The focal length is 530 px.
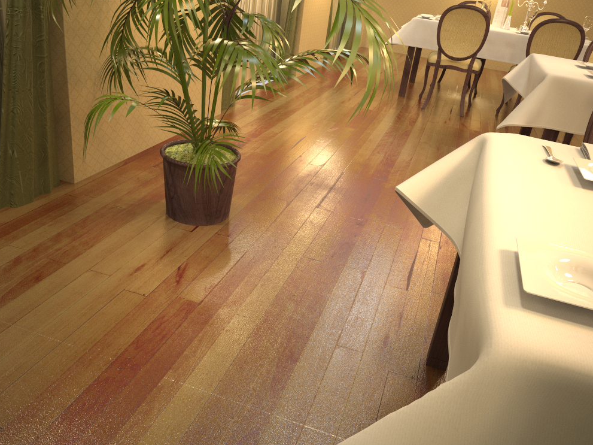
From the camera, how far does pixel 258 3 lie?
4.66 m

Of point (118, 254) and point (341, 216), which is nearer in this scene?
point (118, 254)

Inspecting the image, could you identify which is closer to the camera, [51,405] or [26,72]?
[51,405]

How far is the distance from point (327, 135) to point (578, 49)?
2.38m

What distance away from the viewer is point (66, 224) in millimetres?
2205

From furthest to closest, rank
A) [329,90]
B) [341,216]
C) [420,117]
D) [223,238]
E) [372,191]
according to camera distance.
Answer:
1. [329,90]
2. [420,117]
3. [372,191]
4. [341,216]
5. [223,238]

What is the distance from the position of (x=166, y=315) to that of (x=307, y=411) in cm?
58

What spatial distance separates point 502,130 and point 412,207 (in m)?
3.53

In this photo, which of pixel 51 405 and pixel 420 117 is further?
pixel 420 117

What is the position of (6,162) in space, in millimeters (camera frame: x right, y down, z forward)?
(-1212, -253, 2219)

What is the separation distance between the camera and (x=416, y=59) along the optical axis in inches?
241

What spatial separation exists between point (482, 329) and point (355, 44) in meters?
1.21

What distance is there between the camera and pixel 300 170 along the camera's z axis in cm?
312

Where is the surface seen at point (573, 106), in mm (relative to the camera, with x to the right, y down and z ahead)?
(1367, -570, 2616)

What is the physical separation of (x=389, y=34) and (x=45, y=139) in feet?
23.4

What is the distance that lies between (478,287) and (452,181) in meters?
0.70

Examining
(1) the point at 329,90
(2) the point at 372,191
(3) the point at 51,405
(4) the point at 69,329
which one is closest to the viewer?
(3) the point at 51,405

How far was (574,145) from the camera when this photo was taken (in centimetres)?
451

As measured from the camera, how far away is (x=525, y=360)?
21.8 inches

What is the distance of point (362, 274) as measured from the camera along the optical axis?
215 centimetres

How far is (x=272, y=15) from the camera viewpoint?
16.5 ft

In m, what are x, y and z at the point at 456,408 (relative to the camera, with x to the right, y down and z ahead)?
(0.17, 0.20, 0.56)

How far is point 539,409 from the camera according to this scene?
560mm
